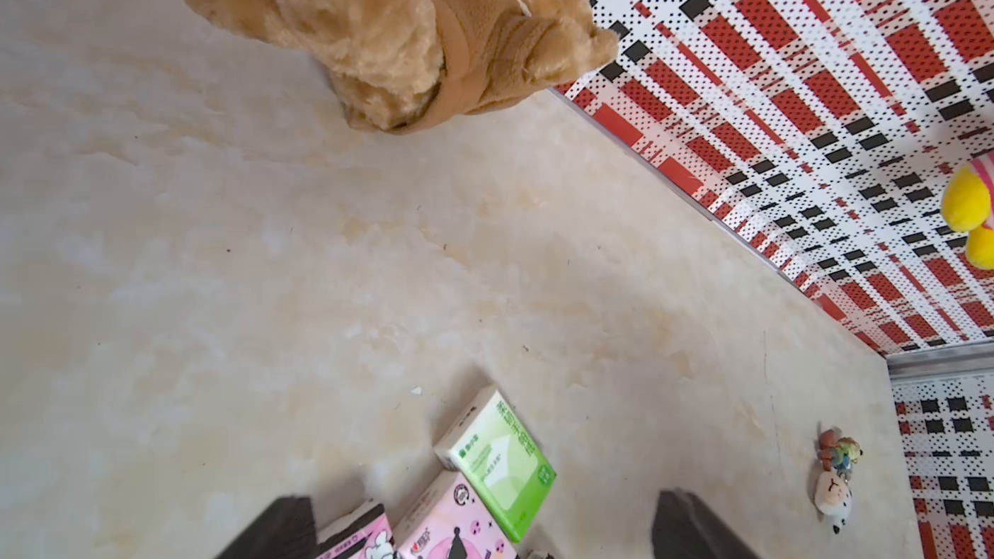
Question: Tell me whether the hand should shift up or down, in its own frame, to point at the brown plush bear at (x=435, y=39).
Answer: up

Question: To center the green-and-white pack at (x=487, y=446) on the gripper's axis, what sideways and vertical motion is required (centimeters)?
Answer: right 0.4 cm, down 15.6 cm

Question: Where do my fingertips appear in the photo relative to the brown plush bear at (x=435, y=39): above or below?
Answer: below

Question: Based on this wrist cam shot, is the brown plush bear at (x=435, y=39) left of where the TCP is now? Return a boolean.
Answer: true

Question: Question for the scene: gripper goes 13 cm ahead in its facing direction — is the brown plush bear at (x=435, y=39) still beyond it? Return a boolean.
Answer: true

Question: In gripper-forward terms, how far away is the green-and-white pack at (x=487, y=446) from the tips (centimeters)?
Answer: 15.6 cm

